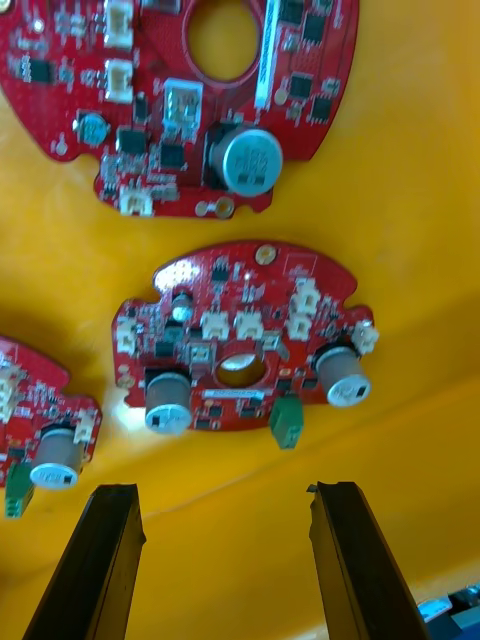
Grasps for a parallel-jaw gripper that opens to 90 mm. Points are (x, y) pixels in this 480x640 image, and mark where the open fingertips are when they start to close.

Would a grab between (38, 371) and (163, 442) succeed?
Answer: No

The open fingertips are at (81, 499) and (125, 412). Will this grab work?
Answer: No

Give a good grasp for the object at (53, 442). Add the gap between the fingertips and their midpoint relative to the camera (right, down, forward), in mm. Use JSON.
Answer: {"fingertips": [[10, 422], [115, 445]], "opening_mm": 38, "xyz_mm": [-60, 45, 142]}

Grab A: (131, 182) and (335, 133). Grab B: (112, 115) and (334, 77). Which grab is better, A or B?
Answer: A

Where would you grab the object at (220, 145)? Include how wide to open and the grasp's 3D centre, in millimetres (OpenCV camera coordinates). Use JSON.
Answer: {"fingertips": [[207, 222], [270, 82]], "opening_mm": 40, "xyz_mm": [2, -42, 107]}

